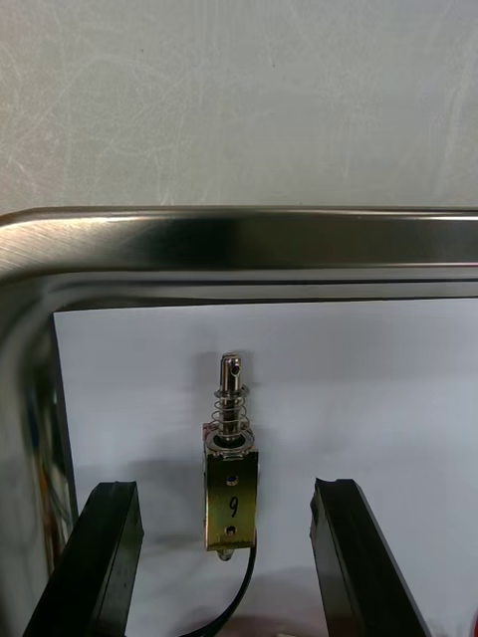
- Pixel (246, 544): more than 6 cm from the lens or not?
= yes
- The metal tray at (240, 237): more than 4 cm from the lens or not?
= yes
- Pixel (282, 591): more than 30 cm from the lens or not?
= no
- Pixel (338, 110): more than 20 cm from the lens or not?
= no
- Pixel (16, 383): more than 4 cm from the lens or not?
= yes
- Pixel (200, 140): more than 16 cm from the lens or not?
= no
